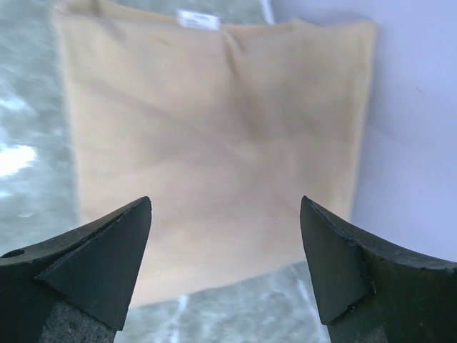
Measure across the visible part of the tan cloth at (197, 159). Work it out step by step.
Actual size ≈ 22.6 cm
Endpoints: (74, 149), (356, 172)
Size in the image = √((356 − 74)² + (172 − 149)²) = 283 px
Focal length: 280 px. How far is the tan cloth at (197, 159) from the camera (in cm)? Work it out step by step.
Depth = focal length × actual size / size in the image = 280 × 22.6 / 283 = 22.4 cm
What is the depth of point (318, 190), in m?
0.272
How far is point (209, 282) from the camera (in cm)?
26.4
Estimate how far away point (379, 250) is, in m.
0.079
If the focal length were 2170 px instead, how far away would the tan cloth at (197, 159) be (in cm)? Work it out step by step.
Depth = focal length × actual size / size in the image = 2170 × 22.6 / 283 = 173.3 cm
